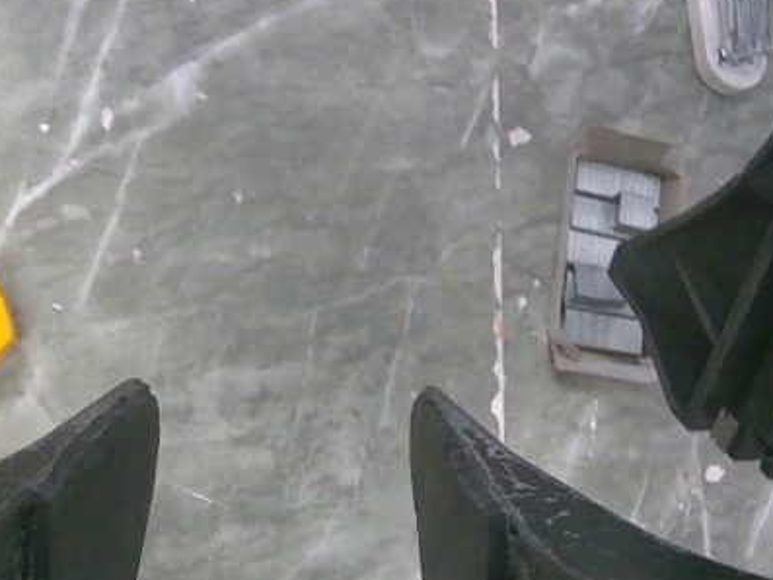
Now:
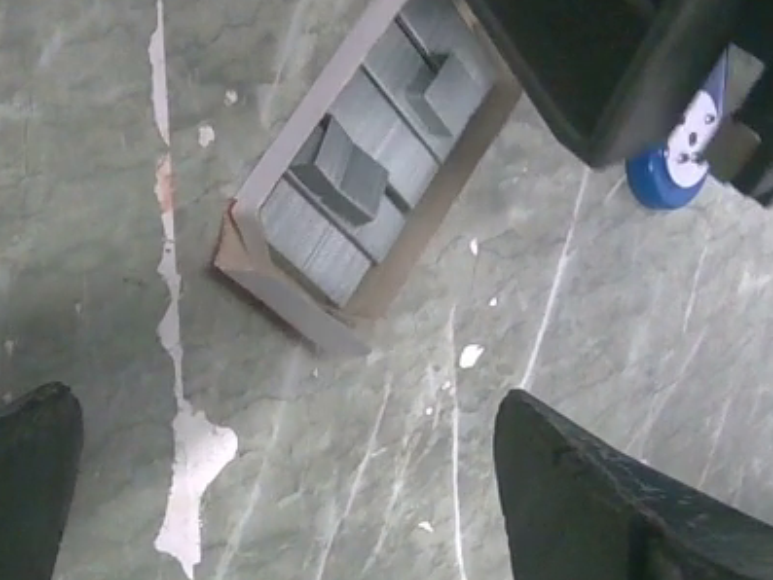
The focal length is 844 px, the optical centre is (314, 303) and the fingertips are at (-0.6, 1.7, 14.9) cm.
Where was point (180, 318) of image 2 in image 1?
[505, 398]
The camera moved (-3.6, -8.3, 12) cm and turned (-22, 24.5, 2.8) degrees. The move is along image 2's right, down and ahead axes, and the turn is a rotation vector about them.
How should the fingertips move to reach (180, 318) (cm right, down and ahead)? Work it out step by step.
Same point in image 1: (505, 398)
Lens distortion: small
Without the rotation = (505, 398) rotated by (22, -24.5, -2.8) degrees = (130, 62)
Shift in y = 62 - 318 = -256 px
Pixels from centre = 62 - 303 = -241 px
Depth = (focal length * move down - pixels from centre * move ahead) / shift = (844 * (-8.3) - (-241) * 12) / (-256) = (-7005.2 - (-2892)) / (-256) = -4113.2 / (-256) = 16.1 cm
Right of the camera = (x - centre x) * depth / focal length = (180 - 314) * 16.1 / 844 = -2.6 cm
Down from the camera = (y - centre y) * depth / focal length = (318 - 303) * 16.1 / 844 = 0.3 cm
From the fingertips = (right, down, depth) - fingertips = (-2.6, 0.3, 16.1) - (-0.6, 1.7, 14.9) = (-2.0, -1.4, 1.2) cm
If I closed now, would that point be between the fingertips? no
